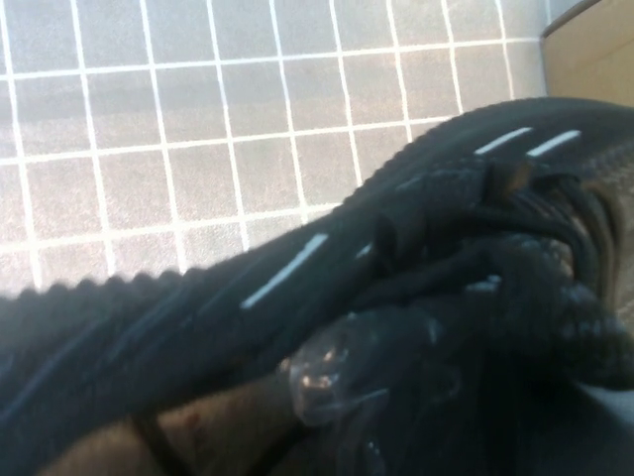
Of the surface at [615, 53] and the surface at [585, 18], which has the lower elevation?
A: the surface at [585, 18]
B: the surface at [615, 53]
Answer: A: the surface at [585, 18]
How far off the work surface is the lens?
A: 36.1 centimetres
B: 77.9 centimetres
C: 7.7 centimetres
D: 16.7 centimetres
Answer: A: 36.1 centimetres
